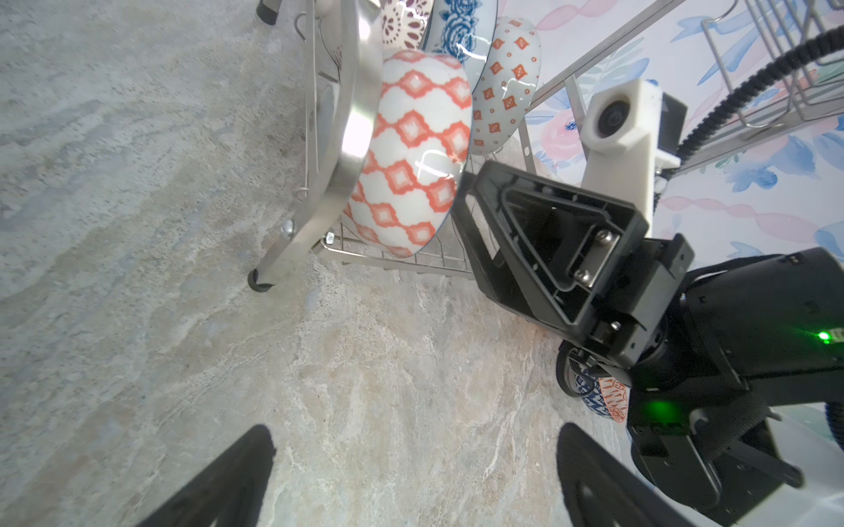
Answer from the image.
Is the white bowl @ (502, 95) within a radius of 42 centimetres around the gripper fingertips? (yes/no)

Yes

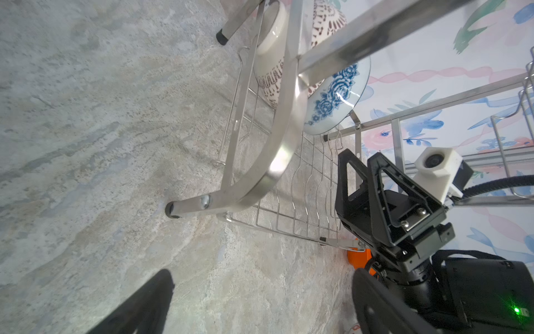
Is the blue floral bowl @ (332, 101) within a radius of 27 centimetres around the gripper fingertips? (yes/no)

Yes

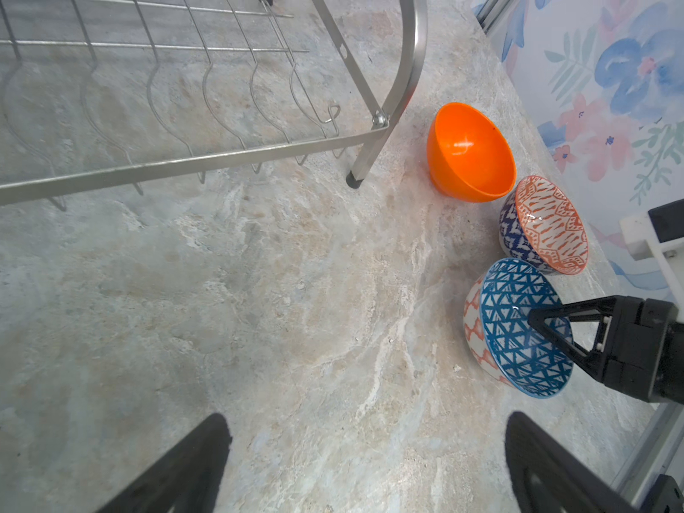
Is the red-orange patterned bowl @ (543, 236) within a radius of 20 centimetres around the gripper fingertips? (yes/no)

No

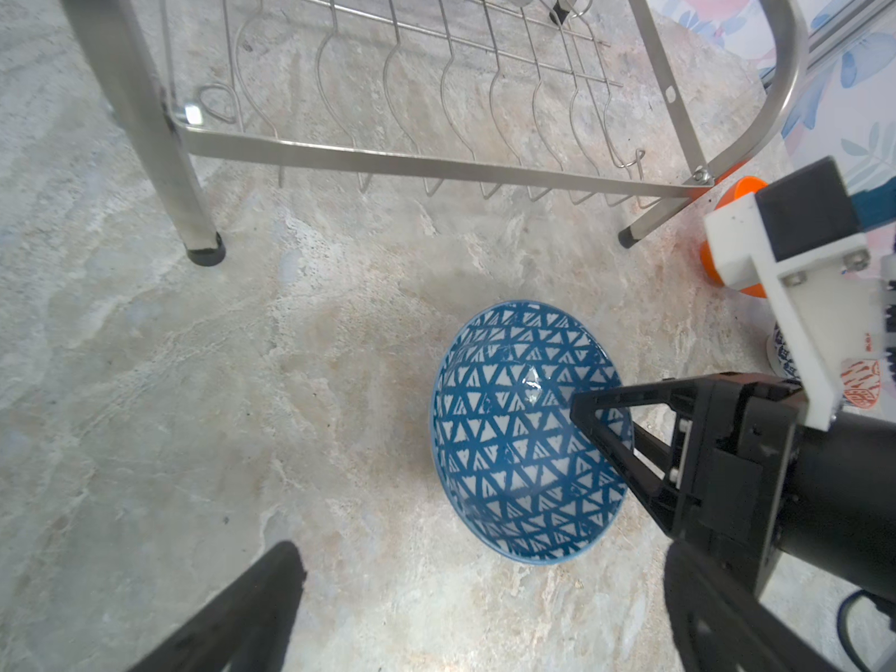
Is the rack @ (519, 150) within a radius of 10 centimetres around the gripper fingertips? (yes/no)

No

